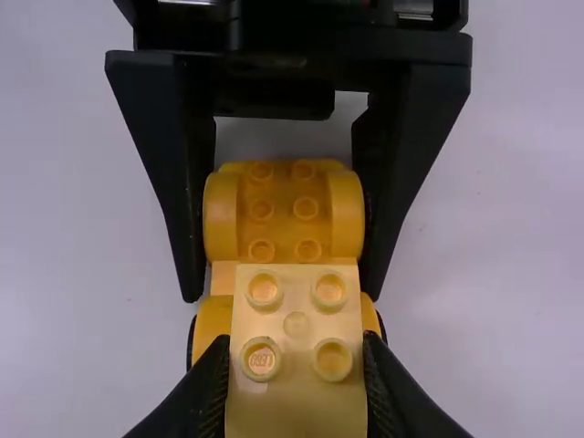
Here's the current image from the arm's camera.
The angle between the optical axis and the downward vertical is 26 deg.
